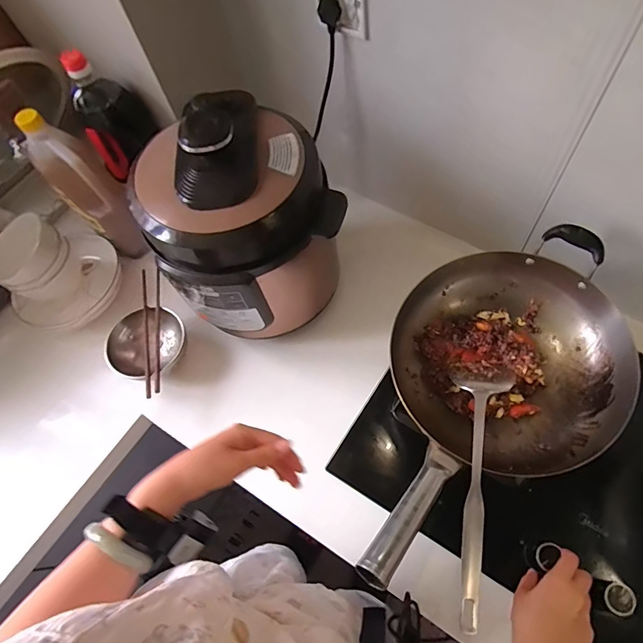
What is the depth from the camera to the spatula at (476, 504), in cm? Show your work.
Edges: (476, 378), (476, 633)
True size across the view ≈ 30.4 cm
Size in pixels = 633 − 378 = 255 px
Focal length ≈ 420 px
Depth = focal length × true size / size in pixels = 420 × 30.4 / 255 = 50.1 cm
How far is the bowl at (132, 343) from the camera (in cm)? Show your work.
Edges: (106, 343), (185, 343)
True size across the view ≈ 13.7 cm
Size in pixels = 185 − 106 = 79 px
Depth = focal length × true size / size in pixels = 420 × 13.7 / 79 = 72.8 cm
